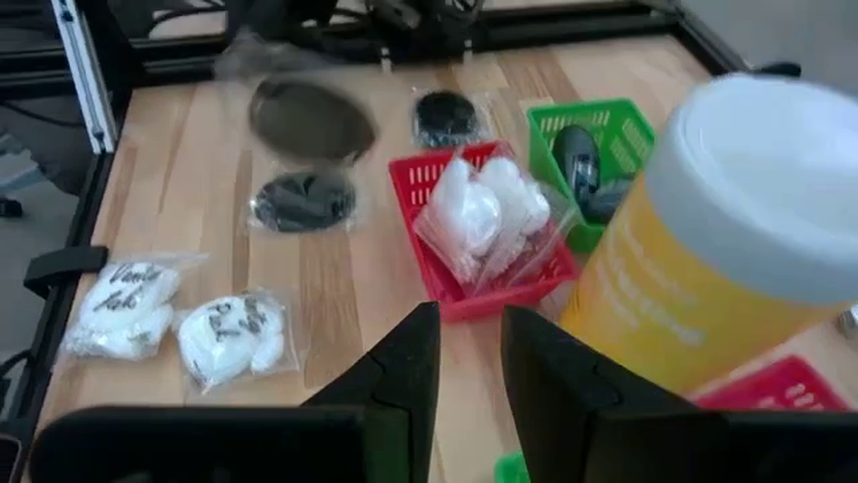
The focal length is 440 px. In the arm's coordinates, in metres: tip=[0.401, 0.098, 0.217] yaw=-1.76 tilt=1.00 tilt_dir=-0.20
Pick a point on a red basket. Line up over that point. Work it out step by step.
Red basket: at (416, 172)
Going straight down, the gripper lands at: (441, 474)
Error right in the image ≈ -0.021 m
Error up in the image ≈ 0.237 m
Image right, in the arm's axes = (cos(yaw), sin(yaw)) = (cos(-1.76), sin(-1.76)) = (-0.188, -0.982)
Image up, in the arm's axes = (-sin(yaw), cos(yaw)) = (0.982, -0.188)
Move = error right × image right + error up × image up = -0.021 × (-0.188, -0.982) + 0.237 × (0.982, -0.188) = (0.237, -0.024) m
New position = tip + move = (0.401, 0.098) + (0.237, -0.024) = (0.638, 0.074) m
Distance to move = √(0.237² + (-0.024)²) = 0.238 m
Lined up to begin with (within 0.02 m)? 0.238 ≥ 0.02, so no
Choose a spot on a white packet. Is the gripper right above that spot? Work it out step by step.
White packet: at (124, 319)
Going straight down, the gripper lands at: (441, 474)
Error right in the image ≈ -0.234 m
Error up in the image ≈ 0.095 m
Image right, in the arm's axes = (cos(yaw), sin(yaw)) = (cos(-1.76), sin(-1.76)) = (-0.188, -0.982)
Image up, in the arm's axes = (-sin(yaw), cos(yaw)) = (0.982, -0.188)
Move = error right × image right + error up × image up = -0.234 × (-0.188, -0.982) + 0.095 × (0.982, -0.188) = (0.137, 0.212) m
New position = tip + move = (0.401, 0.098) + (0.137, 0.212) = (0.538, 0.310) m
Distance to move = √(0.137² + 0.212²) = 0.252 m
Lined up (within 0.02 m)? 0.252 ≥ 0.02, so no
